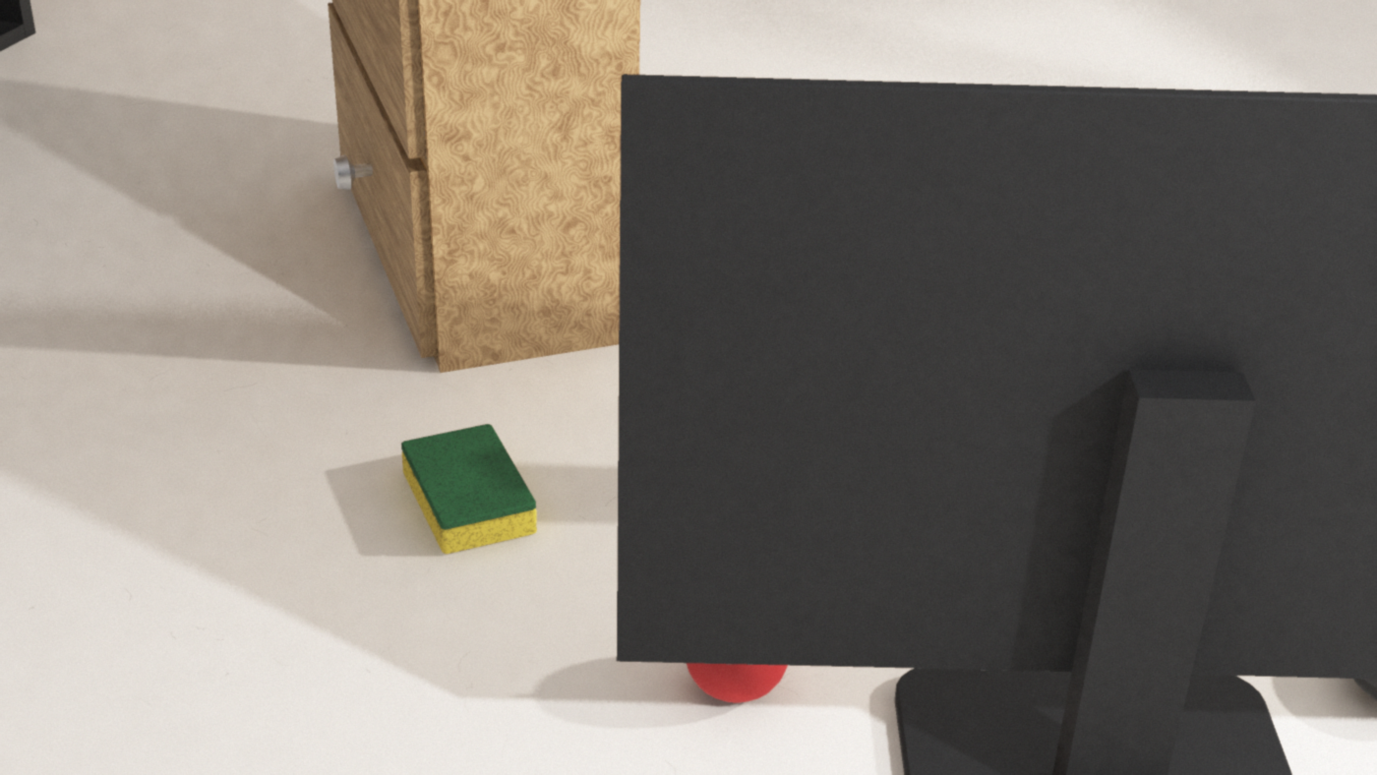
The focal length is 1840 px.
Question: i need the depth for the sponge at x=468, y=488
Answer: 1.21 meters

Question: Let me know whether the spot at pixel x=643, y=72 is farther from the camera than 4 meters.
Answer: no

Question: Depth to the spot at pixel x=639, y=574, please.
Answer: 0.96 meters

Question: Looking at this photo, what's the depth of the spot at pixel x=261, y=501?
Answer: 1.24 meters

